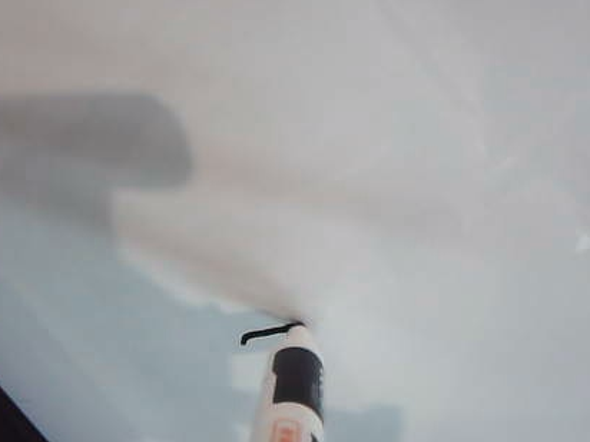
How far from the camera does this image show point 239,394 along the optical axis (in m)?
0.224

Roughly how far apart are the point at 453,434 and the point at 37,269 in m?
0.162

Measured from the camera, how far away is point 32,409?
0.309 meters

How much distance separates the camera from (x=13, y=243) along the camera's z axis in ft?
0.818

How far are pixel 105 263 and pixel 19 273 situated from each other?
2.03 inches

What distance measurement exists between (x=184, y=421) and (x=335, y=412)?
0.239 feet

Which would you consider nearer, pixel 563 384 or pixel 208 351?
pixel 563 384

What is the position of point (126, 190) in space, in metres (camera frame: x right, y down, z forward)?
(-0.052, -0.009, 0.204)

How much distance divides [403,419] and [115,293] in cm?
10.9

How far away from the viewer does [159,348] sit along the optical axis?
23.5 cm

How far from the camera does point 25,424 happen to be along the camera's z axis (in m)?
0.321

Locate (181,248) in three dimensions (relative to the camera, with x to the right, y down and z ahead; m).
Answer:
(-0.035, 0.008, 0.203)

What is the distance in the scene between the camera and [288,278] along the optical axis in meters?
0.188

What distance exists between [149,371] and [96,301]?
0.107 feet

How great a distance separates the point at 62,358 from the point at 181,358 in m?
0.069

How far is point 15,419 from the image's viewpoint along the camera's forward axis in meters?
0.320

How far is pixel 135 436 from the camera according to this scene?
27.4 centimetres

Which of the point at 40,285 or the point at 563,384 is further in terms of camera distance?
the point at 40,285

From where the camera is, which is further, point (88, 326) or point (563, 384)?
point (88, 326)

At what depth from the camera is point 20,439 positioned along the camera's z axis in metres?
0.319

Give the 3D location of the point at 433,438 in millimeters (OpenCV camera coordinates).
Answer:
(40, 64, 188)
